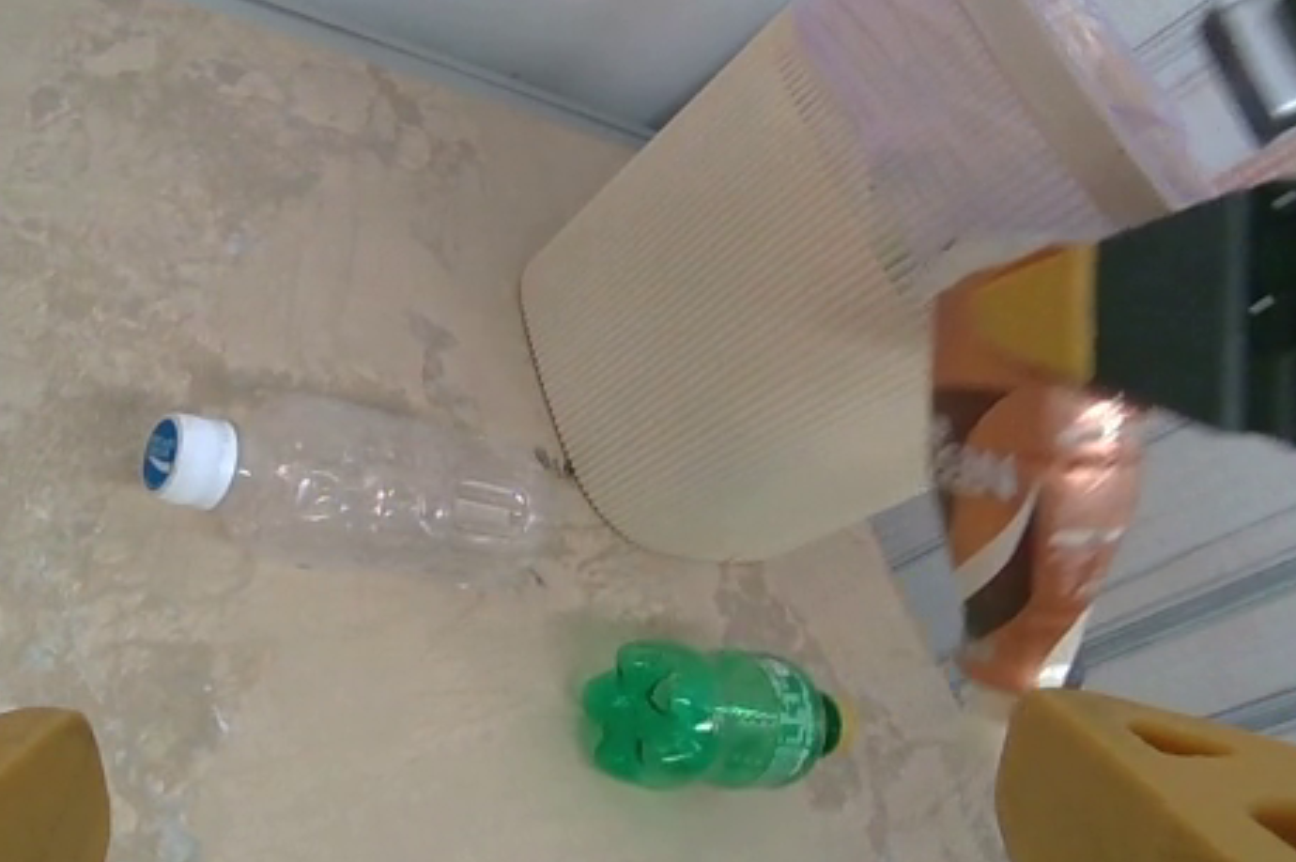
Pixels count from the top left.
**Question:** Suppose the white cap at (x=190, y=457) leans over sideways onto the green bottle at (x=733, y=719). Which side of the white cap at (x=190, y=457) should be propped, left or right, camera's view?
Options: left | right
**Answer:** right

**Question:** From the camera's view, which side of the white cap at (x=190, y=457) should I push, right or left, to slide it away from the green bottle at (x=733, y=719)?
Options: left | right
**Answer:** right

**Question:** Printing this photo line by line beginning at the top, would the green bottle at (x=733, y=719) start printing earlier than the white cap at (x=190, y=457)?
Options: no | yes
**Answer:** no

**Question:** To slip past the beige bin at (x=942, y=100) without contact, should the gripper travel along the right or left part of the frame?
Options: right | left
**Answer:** left

